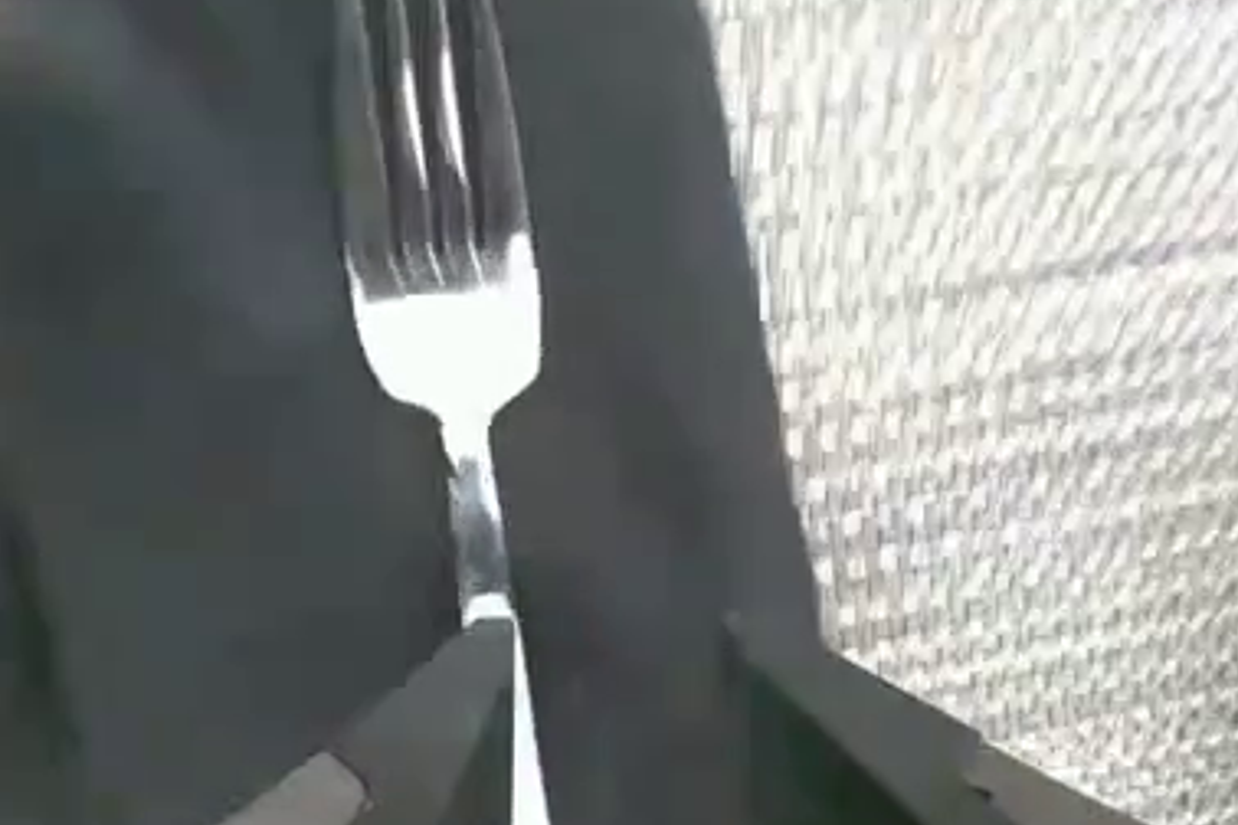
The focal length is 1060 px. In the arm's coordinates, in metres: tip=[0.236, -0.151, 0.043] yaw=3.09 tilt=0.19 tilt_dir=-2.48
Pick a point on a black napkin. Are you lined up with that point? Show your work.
Black napkin: at (119, 437)
Spot straight below the gripper: (543, 536)
Offset right in the image ~ -0.059 m
Offset up in the image ~ 0.016 m
Image right, in the arm's axes = (cos(yaw), sin(yaw)) = (cos(3.09), sin(3.09)) = (-0.999, 0.052)
Image up, in the arm's axes = (-sin(yaw), cos(yaw)) = (-0.052, -0.999)
Move = offset right * image right + offset up * image up = -0.059 * (-0.999, 0.052) + 0.016 * (-0.052, -0.999) = (0.058, -0.019) m
Target = tip + move = (0.236, -0.151) + (0.058, -0.019) = (0.294, -0.170) m
Length of the move = sqrt(0.058**2 + (-0.019)**2) = 0.061 m
Lined up (within 0.02 m)? 0.061 >= 0.02, so no
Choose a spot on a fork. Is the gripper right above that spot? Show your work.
Fork: at (440, 237)
Spot straight below the gripper: (543, 536)
Offset right in the image ~ -0.014 m
Offset up in the image ~ 0.042 m
Image right, in the arm's axes = (cos(yaw), sin(yaw)) = (cos(3.09), sin(3.09)) = (-0.999, 0.052)
Image up, in the arm's axes = (-sin(yaw), cos(yaw)) = (-0.052, -0.999)
Move = offset right * image right + offset up * image up = -0.014 * (-0.999, 0.052) + 0.042 * (-0.052, -0.999) = (0.012, -0.043) m
Target = tip + move = (0.236, -0.151) + (0.012, -0.043) = (0.248, -0.194) m
Length of the move = sqrt(0.012**2 + (-0.043)**2) = 0.045 m
Lined up (within 0.02 m)? 0.045 >= 0.02, so no
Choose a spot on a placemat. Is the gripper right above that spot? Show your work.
Placemat: at (1102, 302)
Spot straight below the gripper: (543, 536)
Offset right in the image ~ 0.091 m
Offset up in the image ~ 0.032 m
Image right, in the arm's axes = (cos(yaw), sin(yaw)) = (cos(3.09), sin(3.09)) = (-0.999, 0.052)
Image up, in the arm's axes = (-sin(yaw), cos(yaw)) = (-0.052, -0.999)
Move = offset right * image right + offset up * image up = 0.091 * (-0.999, 0.052) + 0.032 * (-0.052, -0.999) = (-0.093, -0.027) m
Target = tip + move = (0.236, -0.151) + (-0.093, -0.027) = (0.143, -0.178) m
Length of the move = sqrt((-0.093)**2 + (-0.027)**2) = 0.097 m
Lined up (within 0.02 m)? 0.097 >= 0.02, so no
